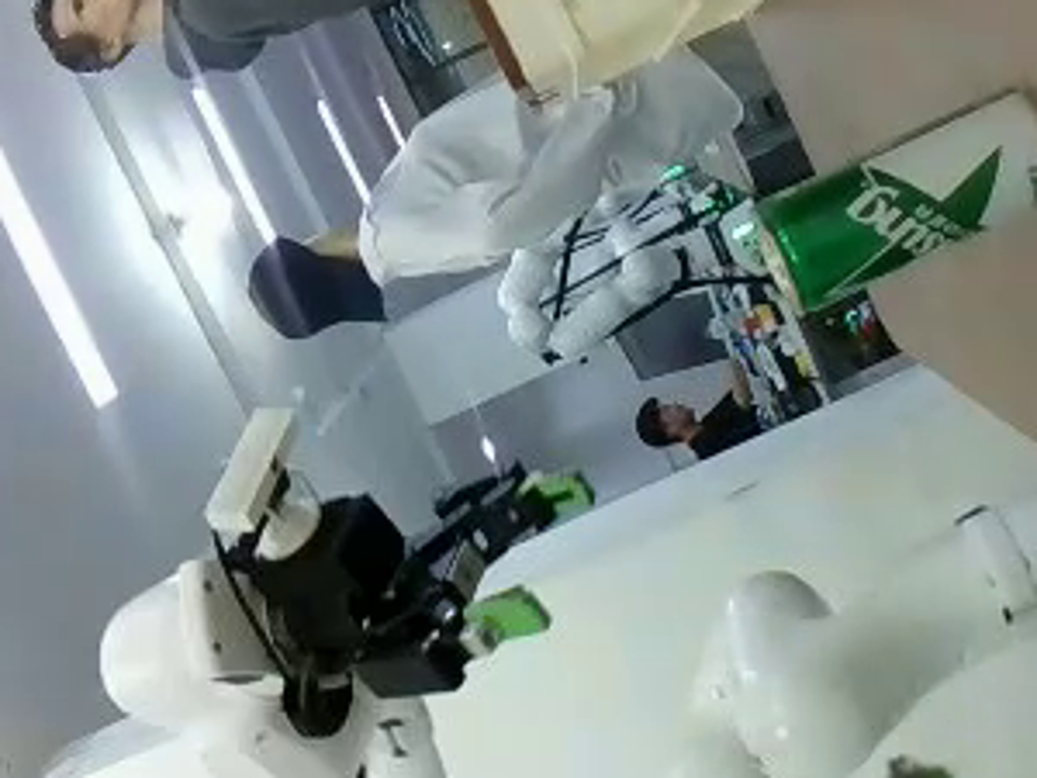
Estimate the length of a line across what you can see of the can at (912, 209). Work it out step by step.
True size ≈ 4.6 cm
Edge pixels: (887, 152), (931, 250)
Size in the image = sqrt((931 - 887)^2 + (250 - 152)^2) = 107 px
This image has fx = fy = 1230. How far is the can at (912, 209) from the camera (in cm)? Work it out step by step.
Depth = focal length * true size / size in the image = 1230 * 4.6 / 107 = 52.9 cm
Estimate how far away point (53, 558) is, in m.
2.698
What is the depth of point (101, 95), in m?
4.126
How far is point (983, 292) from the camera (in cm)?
71.3
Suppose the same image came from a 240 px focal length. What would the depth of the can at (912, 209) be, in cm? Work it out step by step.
Depth = focal length * true size / size in the image = 240 * 4.6 / 107 = 10.3 cm
